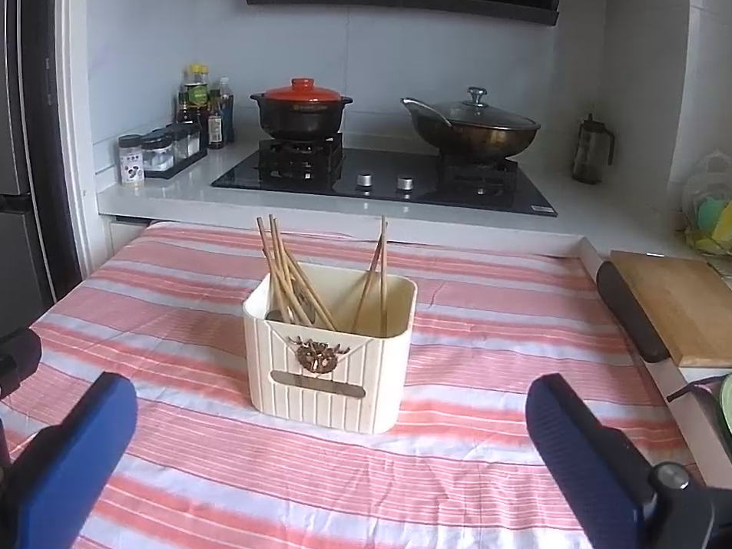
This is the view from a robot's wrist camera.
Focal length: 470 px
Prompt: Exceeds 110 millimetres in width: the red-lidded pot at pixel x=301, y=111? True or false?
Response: True.

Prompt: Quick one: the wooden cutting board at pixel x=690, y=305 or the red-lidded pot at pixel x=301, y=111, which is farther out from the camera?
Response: The red-lidded pot is the more distant one.

